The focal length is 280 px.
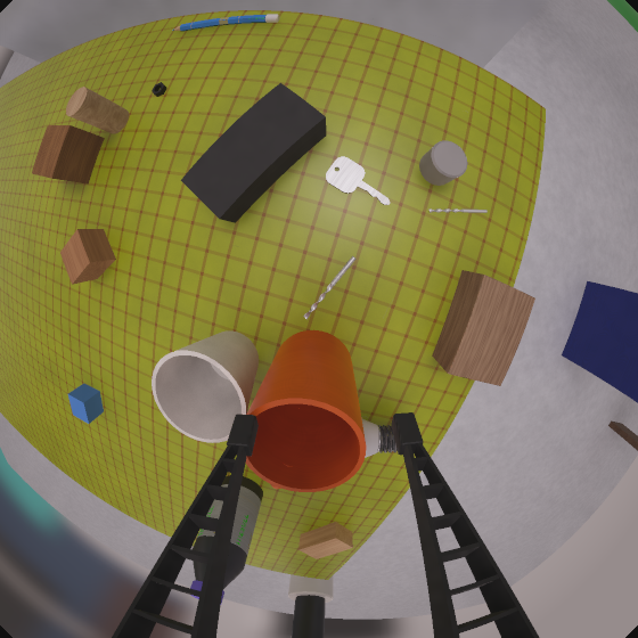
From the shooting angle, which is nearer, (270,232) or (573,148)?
(270,232)

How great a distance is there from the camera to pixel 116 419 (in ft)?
0.863

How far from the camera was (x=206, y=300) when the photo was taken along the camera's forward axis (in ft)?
0.722

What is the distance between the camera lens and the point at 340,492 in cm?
27.0

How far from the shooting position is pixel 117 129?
17.5 centimetres

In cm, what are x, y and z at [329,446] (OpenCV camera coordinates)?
(0.7, 8.4, 16.8)

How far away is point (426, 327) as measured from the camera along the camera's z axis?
0.218m

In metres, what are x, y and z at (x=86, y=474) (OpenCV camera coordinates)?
(-0.417, 0.278, 0.309)

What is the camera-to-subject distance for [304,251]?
0.207m

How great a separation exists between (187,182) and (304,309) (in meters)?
0.133

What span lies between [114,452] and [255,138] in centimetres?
41.6

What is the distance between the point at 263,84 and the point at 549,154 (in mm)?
1598

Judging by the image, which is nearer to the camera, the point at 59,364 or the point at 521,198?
the point at 521,198

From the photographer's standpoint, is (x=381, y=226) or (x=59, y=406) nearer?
(x=381, y=226)

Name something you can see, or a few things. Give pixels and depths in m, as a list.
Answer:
- cylinder (443, 163): 0.156 m
- key (351, 179): 0.189 m
- mug (307, 431): 0.190 m
- block (482, 328): 0.178 m
- cup (204, 386): 0.210 m

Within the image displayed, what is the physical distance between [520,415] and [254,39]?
1.874m

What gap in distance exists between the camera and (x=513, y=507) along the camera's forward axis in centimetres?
150.4

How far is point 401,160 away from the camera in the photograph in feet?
0.608
